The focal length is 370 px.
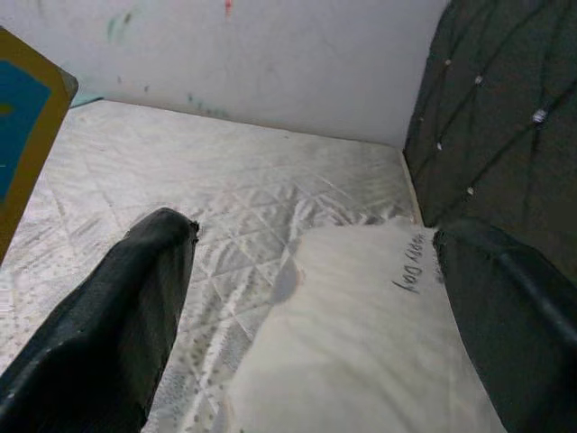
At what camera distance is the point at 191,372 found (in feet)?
1.64

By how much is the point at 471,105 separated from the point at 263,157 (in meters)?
0.60

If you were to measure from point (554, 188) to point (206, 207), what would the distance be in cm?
66.1

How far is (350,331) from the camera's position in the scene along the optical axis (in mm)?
382

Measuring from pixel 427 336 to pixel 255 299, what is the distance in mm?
322

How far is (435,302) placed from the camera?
42.0cm

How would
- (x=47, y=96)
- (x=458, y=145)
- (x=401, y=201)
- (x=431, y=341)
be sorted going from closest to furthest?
1. (x=47, y=96)
2. (x=431, y=341)
3. (x=458, y=145)
4. (x=401, y=201)

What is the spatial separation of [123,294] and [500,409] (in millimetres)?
78

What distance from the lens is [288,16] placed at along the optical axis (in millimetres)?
1214

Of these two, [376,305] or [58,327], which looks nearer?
[58,327]

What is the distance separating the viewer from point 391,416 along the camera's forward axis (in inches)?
12.03

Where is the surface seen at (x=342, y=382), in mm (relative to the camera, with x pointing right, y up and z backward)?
(49, -154, -335)

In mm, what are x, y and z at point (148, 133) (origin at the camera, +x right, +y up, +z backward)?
(-462, 264, -1209)

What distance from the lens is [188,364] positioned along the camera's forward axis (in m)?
0.51

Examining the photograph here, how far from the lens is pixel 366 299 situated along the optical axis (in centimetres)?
41.8

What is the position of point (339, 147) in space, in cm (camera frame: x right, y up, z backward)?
(17.4, 22.4, -125.4)

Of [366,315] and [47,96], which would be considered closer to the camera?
[47,96]

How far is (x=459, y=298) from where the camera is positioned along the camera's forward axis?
9.2cm

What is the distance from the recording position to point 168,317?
3.20 inches

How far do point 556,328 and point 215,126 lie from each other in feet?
4.39

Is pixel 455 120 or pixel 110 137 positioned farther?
pixel 110 137

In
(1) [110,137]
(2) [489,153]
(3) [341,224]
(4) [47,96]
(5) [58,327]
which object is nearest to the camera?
(5) [58,327]

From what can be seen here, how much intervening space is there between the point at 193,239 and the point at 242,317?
1.712 feet
